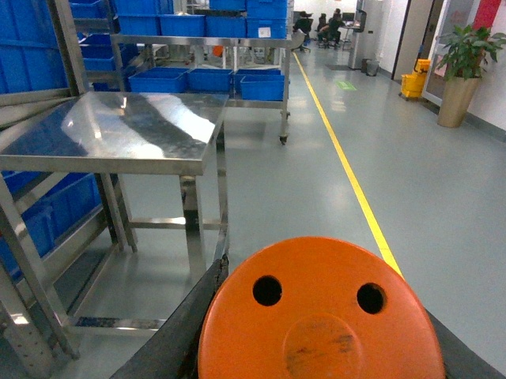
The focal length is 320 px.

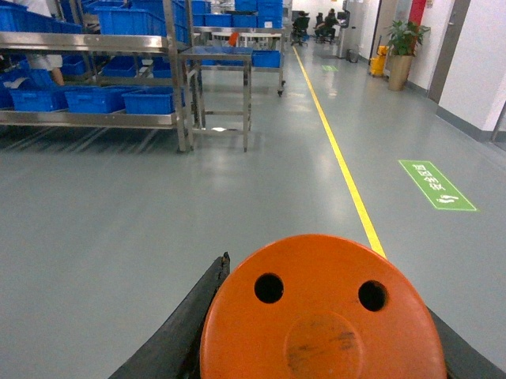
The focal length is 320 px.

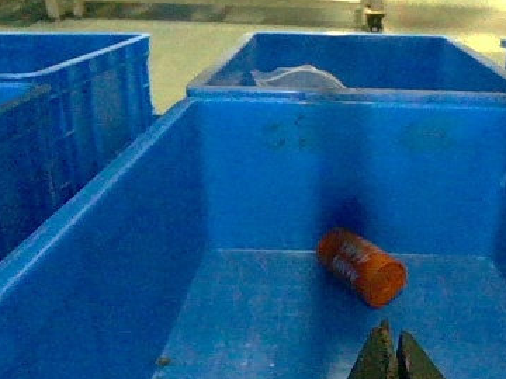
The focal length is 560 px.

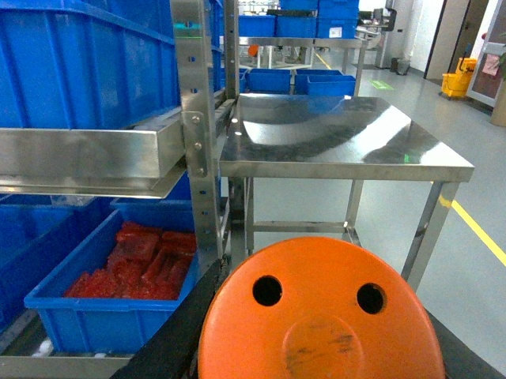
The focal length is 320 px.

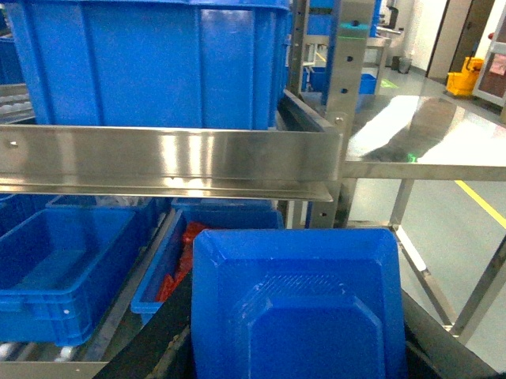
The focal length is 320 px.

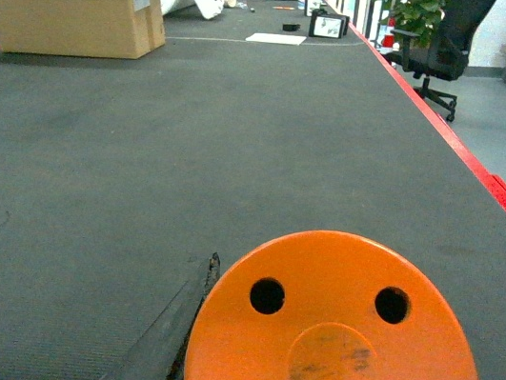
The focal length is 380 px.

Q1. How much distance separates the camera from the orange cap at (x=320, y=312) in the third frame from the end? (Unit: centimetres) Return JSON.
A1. {"result_cm": 6.7}

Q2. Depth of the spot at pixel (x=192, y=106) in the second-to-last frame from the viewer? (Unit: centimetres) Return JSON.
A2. {"result_cm": 42.0}

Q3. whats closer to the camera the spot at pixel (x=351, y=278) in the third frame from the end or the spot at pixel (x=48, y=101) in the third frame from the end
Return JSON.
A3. {"result": "spot at pixel (x=351, y=278) in the third frame from the end"}

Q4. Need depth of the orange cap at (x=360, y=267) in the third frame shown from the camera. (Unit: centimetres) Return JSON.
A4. {"result_cm": 48.5}

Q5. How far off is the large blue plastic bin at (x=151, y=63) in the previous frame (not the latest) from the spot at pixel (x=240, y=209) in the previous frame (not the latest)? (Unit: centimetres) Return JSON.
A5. {"result_cm": 74.0}

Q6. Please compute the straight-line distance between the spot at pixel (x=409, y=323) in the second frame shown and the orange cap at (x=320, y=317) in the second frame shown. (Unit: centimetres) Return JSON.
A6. {"result_cm": 1.8}

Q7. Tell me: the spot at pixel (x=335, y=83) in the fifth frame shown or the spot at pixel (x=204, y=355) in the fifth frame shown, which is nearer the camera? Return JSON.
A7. {"result": "spot at pixel (x=204, y=355) in the fifth frame shown"}

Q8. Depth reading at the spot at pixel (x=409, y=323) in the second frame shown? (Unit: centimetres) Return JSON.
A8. {"result_cm": 6.3}

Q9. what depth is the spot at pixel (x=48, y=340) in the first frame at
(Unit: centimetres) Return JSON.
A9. {"result_cm": 116.4}

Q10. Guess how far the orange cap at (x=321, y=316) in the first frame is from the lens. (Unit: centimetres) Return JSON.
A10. {"result_cm": 6.4}

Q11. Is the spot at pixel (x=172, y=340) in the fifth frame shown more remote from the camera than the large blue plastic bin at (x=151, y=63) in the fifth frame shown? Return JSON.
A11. {"result": false}

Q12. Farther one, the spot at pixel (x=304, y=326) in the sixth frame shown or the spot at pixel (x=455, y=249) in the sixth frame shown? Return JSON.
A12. {"result": "spot at pixel (x=455, y=249) in the sixth frame shown"}

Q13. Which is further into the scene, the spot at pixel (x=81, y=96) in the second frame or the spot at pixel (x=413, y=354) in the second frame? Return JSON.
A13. {"result": "spot at pixel (x=81, y=96) in the second frame"}

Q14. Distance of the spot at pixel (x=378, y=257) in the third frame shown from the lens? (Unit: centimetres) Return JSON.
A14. {"result_cm": 48.1}

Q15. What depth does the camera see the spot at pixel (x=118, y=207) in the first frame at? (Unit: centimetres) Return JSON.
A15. {"result_cm": 145.8}

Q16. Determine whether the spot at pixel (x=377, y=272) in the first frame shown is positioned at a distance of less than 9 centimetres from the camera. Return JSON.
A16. {"result": true}

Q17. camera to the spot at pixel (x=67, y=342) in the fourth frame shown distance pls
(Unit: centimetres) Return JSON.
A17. {"result_cm": 74.0}

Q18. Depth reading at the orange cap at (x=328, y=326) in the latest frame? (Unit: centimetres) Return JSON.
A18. {"result_cm": 6.4}

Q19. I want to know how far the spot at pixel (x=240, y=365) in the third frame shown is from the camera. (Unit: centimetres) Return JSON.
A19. {"result_cm": 43.0}

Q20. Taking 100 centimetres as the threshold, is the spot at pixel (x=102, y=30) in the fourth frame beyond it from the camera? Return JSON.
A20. {"result": false}

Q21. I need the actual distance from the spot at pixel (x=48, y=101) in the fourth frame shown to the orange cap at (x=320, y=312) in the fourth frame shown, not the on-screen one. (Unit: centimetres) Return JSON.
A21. {"result_cm": 49.1}

